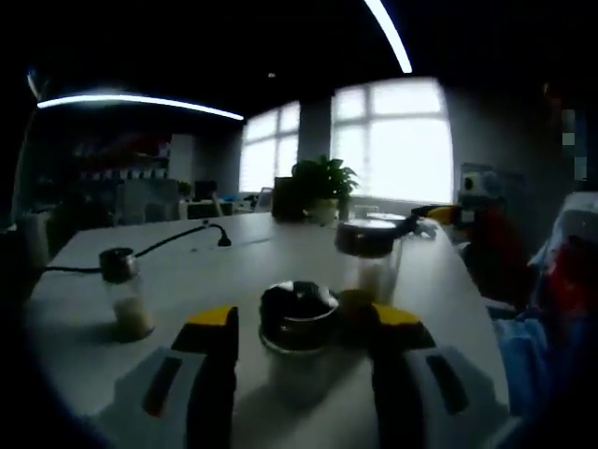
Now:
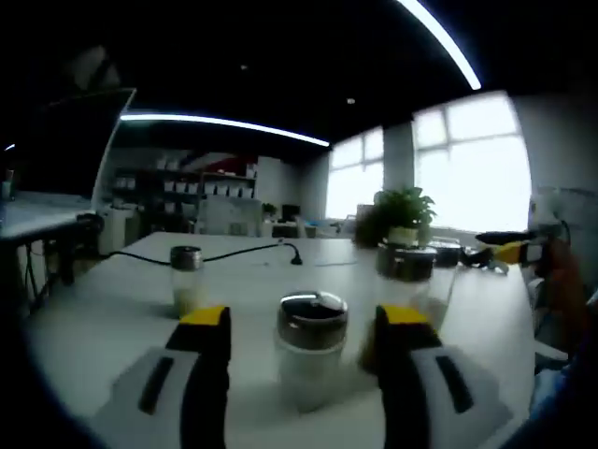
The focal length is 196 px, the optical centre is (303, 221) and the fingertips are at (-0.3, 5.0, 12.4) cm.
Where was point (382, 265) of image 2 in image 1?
[342, 241]
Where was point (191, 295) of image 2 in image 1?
[134, 305]
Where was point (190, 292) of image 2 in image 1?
[132, 302]
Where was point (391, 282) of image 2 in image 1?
[349, 258]
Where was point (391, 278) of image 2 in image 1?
[352, 254]
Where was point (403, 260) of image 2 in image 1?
[363, 235]
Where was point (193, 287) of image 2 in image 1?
[136, 299]
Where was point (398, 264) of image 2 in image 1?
[359, 239]
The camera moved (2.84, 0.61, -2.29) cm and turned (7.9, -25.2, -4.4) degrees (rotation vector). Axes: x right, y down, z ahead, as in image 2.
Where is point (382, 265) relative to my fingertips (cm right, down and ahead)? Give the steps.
Same point in image 1: (342, 241)
Lens distortion: too large to triangulate
Estimated depth ≈ 14.9 cm
Right of the camera ≈ 6.5 cm
Down from the camera ≈ 3.6 cm
Offset = (right, down, depth) − fingertips = (6.5, 3.6, 14.9) − (-0.3, 5.0, 12.4) = (6.8, -1.4, 2.5) cm
Between the fingers? no
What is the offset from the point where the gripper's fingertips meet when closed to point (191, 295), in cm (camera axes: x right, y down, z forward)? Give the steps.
Same point in image 1: (134, 305)
Lens distortion: too large to triangulate
Estimated depth ≈ 19.6 cm
Right of the camera ≈ -13.7 cm
Down from the camera ≈ 8.8 cm
Offset = (right, down, depth) − fingertips = (-13.7, 8.8, 19.6) − (-0.3, 5.0, 12.4) = (-13.4, 3.8, 7.2) cm
Between the fingers? no
